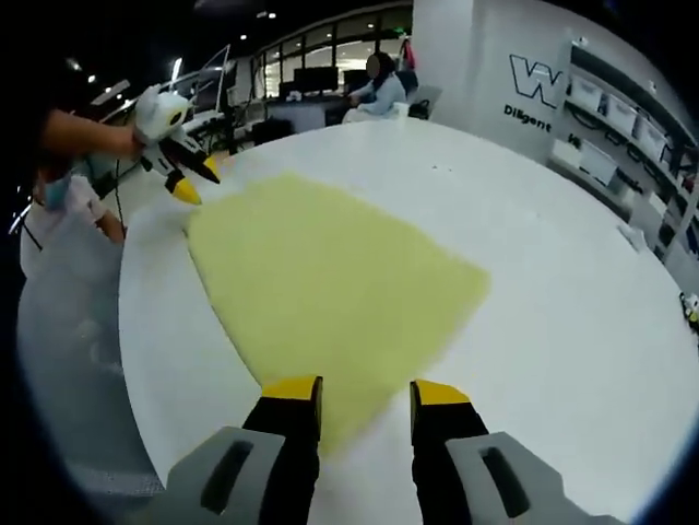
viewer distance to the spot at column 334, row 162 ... 423 millimeters
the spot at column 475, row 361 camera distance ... 158 millimeters
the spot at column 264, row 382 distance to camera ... 145 millimeters
